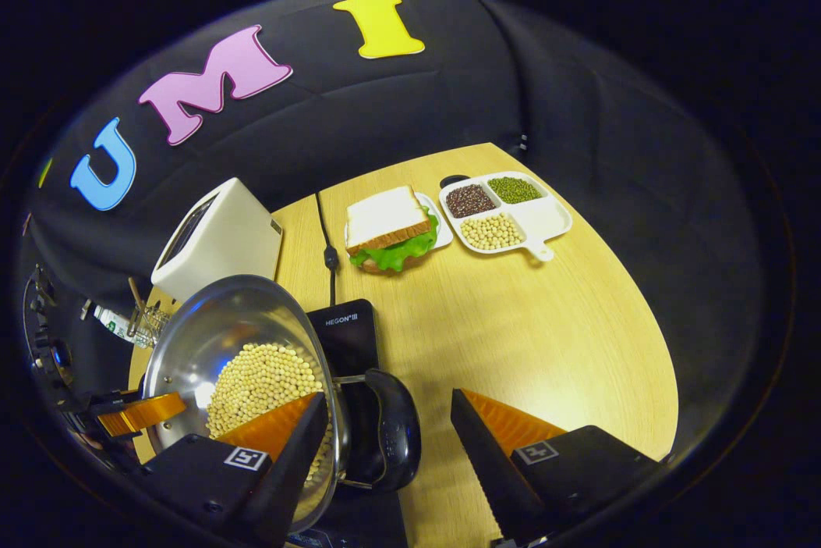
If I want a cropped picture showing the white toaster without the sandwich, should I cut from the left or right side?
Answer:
right
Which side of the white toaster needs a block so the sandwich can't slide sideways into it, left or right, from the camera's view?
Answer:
right
